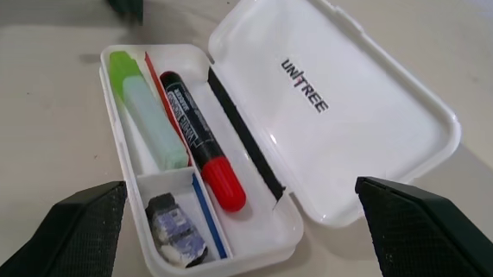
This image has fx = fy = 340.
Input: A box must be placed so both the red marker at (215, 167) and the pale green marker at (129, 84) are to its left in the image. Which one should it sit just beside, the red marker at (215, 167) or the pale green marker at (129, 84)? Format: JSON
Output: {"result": "the red marker"}
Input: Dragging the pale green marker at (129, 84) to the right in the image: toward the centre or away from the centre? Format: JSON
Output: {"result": "toward the centre"}
